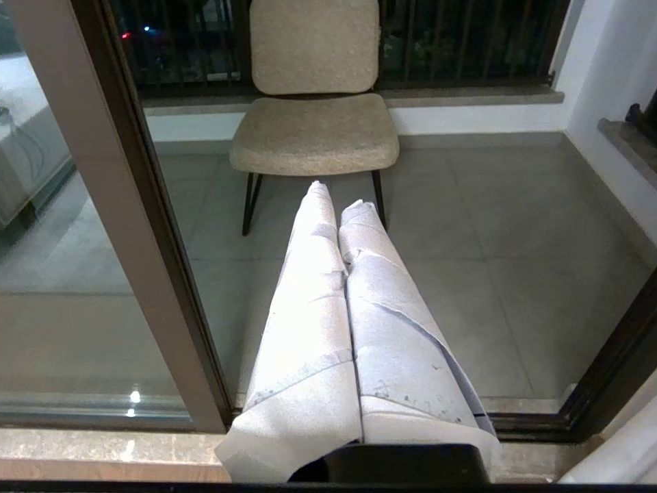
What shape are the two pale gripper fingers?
Long and tapering
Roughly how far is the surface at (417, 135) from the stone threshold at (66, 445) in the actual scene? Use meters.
Around 1.90m.
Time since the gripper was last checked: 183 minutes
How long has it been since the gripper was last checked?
It has been 183 minutes since the gripper was last checked.
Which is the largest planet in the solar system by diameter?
Jupiter
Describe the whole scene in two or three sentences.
A gripper with two pale, wrapped fingers points through an open sliding glass door towards a beige upholstered chair. The chair stands on a grey tiled floor, in front of a dark opening with railings. It looks dark outside, with a few small lights visible.
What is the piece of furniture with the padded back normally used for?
Sitting on
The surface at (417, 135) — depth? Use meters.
Around 2.21m.
